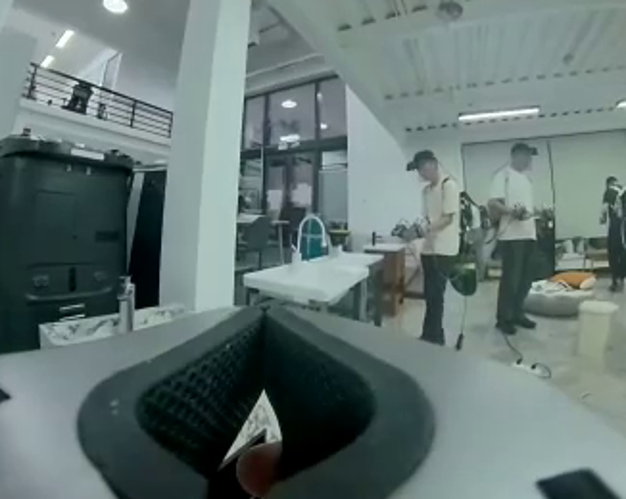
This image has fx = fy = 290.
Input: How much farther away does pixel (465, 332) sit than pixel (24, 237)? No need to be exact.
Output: About 2.1 m.
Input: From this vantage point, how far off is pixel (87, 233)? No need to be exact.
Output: About 0.9 m.
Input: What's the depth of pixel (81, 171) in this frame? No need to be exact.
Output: About 0.8 m.
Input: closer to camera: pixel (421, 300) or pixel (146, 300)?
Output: Pixel (146, 300).
